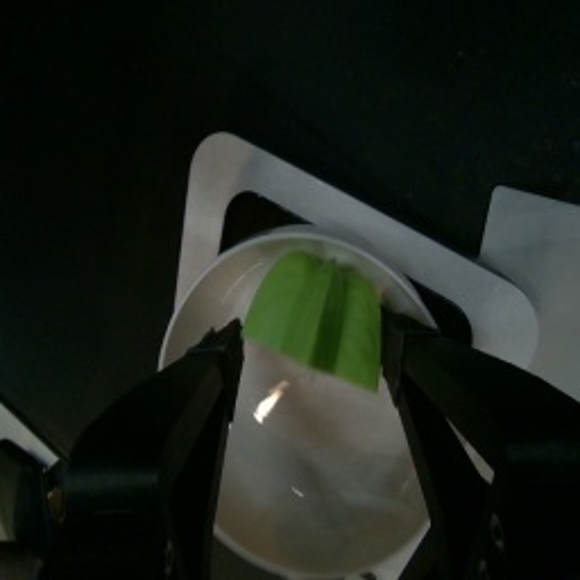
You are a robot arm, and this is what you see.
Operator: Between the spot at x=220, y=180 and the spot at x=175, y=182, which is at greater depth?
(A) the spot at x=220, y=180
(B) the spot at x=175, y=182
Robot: (B) the spot at x=175, y=182
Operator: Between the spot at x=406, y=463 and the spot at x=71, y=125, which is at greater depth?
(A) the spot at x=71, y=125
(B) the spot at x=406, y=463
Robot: (A) the spot at x=71, y=125
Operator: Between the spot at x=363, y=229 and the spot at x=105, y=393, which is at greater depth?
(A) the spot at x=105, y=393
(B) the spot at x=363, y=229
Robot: (A) the spot at x=105, y=393
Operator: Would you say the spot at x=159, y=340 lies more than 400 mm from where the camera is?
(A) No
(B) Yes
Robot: (A) No
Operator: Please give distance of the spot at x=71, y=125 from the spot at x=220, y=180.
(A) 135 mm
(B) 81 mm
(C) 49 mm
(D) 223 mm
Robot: (A) 135 mm
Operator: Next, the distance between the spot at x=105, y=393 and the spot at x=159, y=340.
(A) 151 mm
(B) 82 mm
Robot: (B) 82 mm
